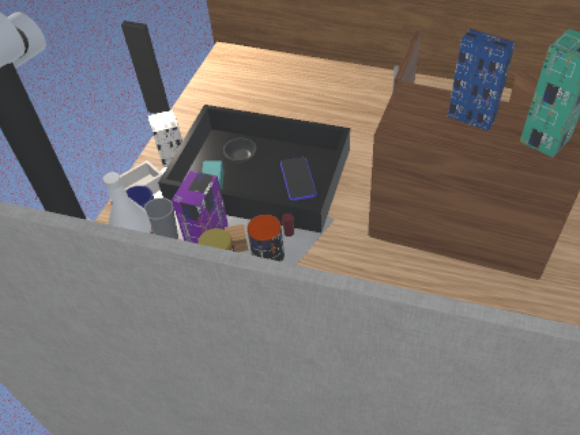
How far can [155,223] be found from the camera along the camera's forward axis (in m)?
1.388

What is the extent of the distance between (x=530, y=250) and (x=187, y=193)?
0.744m

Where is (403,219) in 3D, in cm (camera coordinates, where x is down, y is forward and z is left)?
(0.4, 134.8, -25.3)

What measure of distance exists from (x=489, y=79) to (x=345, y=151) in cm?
51.2

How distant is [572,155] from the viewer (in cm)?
114.0

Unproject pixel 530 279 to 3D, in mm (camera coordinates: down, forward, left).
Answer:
(138, 1327, -539)

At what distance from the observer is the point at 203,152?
1.657m

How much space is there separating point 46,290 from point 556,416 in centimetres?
72.0

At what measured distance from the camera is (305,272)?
2.272 feet

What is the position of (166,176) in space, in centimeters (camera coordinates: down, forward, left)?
(-9.8, 150.2, 29.4)

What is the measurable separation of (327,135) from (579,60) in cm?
72.6

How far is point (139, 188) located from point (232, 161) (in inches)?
10.61

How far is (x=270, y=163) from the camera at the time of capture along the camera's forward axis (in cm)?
161.6

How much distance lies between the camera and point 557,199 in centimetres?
114.2

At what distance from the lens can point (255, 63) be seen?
192.1 cm

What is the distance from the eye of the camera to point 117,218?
1.232m

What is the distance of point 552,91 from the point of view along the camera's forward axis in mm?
1059
